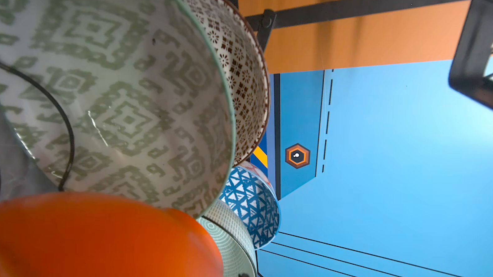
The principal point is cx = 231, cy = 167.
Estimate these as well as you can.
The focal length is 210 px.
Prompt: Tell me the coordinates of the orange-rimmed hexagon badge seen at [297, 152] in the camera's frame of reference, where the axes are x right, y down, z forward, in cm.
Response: (12.6, -2.1, 37.6)

